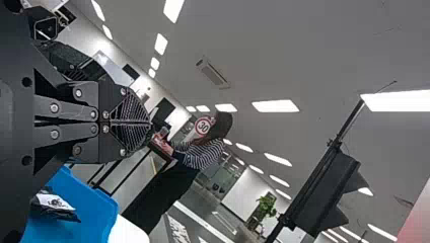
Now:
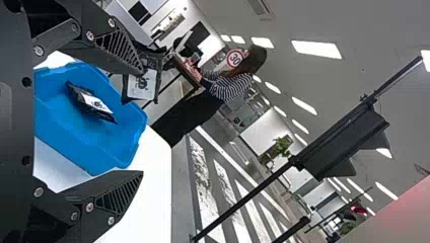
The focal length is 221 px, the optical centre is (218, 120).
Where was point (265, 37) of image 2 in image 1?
[227, 103]
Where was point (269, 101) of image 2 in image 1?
[243, 161]
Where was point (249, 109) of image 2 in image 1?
[226, 173]
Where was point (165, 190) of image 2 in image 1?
out of view
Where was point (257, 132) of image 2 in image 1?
[238, 195]
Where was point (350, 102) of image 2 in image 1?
[318, 149]
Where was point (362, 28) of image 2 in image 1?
[308, 84]
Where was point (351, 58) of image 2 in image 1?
[307, 109]
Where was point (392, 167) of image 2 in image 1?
[377, 205]
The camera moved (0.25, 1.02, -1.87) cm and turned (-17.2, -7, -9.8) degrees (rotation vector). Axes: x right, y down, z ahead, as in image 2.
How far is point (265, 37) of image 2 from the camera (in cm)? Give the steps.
In image 1: (227, 103)
Lens distortion: small
With the camera's turn undone = (227, 103) rotated by (17.2, 7, 9.8) degrees = (265, 36)
Shift in y = 36 - 37 = -1 px, too small to triangulate
Estimated depth ~ 498.1 cm
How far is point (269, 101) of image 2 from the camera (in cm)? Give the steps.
In image 1: (243, 161)
Lens distortion: small
With the camera's turn undone = (243, 161) rotated by (17.2, 7, 9.8) degrees = (269, 101)
Shift in x = 269 - 269 = 0 px, too small to triangulate
Estimated depth ~ 645.4 cm
